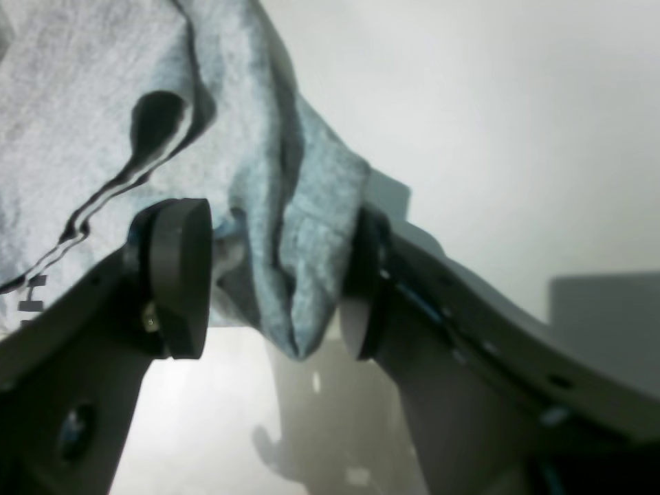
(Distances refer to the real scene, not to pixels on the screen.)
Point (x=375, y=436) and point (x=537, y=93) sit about 0.110 m from each other.
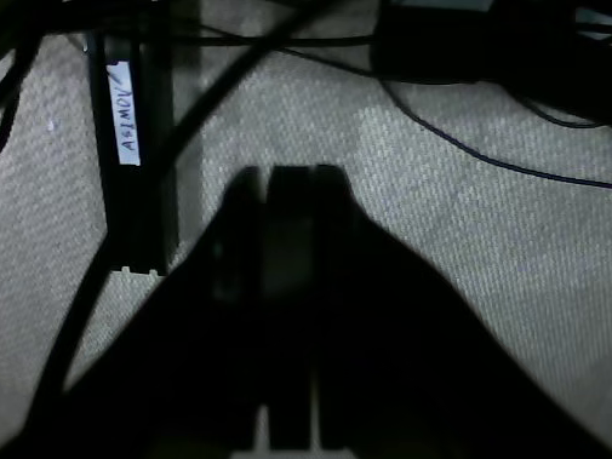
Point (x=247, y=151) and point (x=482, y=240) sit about 0.269 m from each other.
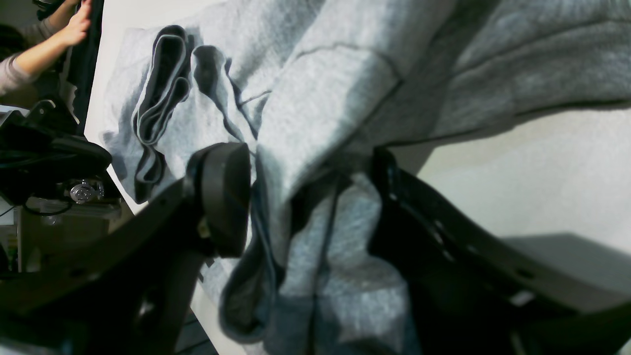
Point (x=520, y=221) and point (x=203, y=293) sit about 0.209 m from each other.
